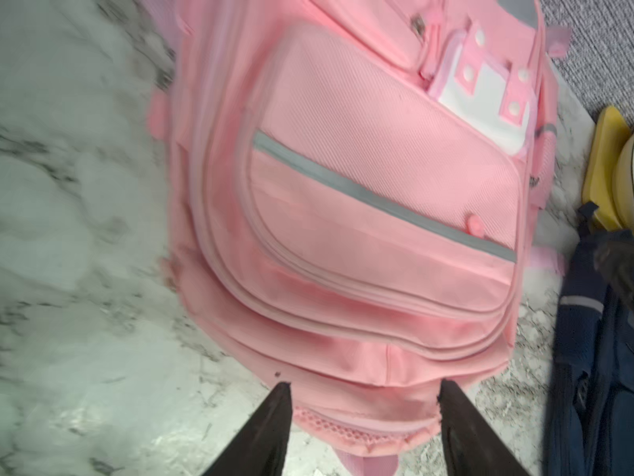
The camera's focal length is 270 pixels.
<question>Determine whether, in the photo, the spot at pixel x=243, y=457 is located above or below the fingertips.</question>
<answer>Below.</answer>
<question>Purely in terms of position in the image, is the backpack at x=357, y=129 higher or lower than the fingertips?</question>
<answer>Higher.</answer>
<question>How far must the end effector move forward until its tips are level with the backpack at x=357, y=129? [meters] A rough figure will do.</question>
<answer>0.11 m.</answer>
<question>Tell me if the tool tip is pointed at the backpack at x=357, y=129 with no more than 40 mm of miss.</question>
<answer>No.</answer>
